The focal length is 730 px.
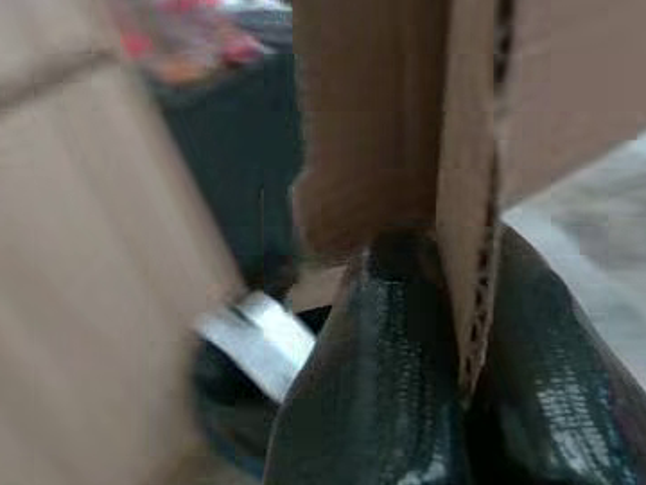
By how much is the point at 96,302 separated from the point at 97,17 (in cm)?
35.7

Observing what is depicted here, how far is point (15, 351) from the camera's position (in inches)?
36.62

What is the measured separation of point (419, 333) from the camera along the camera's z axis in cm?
6.4

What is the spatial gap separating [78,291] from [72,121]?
214 millimetres

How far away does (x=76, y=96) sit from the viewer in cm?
89.3

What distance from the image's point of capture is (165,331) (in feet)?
3.379

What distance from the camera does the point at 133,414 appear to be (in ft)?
3.399

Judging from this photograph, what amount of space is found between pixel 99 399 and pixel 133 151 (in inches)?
13.09

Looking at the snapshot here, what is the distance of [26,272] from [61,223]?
0.071m

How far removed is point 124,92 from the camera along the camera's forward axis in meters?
0.918

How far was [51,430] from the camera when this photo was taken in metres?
0.979

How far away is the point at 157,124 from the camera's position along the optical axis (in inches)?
37.29

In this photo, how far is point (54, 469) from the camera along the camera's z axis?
39.15 inches

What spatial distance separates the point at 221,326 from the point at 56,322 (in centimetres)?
22.1

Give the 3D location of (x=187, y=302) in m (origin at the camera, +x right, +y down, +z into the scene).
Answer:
(-0.186, 0.082, 1.036)

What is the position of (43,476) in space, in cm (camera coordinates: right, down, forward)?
(-35.9, 30.2, 99.0)

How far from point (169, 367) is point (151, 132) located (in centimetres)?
33.2

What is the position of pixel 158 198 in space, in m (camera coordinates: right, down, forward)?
(-0.213, -0.058, 0.971)
